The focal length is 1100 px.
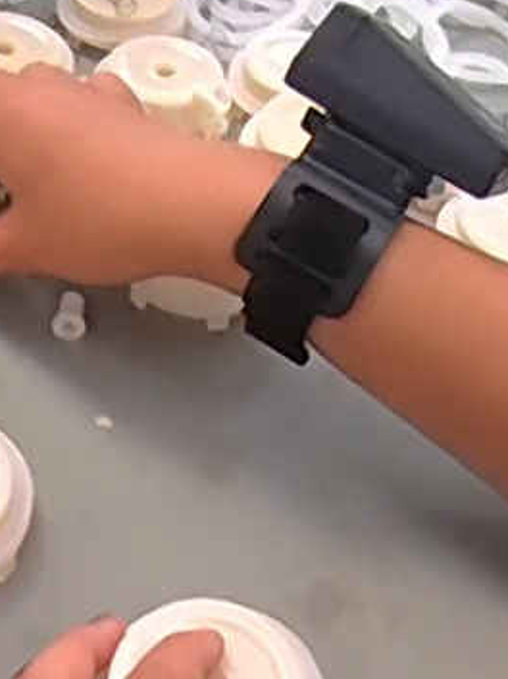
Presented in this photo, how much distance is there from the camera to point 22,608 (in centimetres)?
31.1

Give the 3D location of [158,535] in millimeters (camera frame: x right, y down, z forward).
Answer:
(-29, 58, 333)

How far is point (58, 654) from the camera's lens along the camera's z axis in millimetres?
266

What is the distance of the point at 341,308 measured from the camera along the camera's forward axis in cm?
31.1

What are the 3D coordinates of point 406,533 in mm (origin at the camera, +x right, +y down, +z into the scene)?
(46, 59, 349)

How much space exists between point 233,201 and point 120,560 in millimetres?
111

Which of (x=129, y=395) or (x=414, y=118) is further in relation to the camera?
(x=129, y=395)

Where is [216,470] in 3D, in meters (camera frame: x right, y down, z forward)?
(-0.012, 0.041, 0.350)

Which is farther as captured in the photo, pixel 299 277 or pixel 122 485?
pixel 122 485

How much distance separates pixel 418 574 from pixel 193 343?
0.342 feet

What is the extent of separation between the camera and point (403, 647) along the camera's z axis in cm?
32.0

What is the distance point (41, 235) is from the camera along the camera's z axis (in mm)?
340

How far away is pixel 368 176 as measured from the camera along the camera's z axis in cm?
32.5

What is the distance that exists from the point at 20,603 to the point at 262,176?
0.459 feet

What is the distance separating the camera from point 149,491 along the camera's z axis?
34.2 cm

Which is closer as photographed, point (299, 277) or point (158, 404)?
point (299, 277)

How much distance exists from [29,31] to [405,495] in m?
0.247

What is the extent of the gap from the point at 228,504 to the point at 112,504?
3.5cm

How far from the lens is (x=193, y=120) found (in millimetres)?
435

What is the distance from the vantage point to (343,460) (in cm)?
36.0
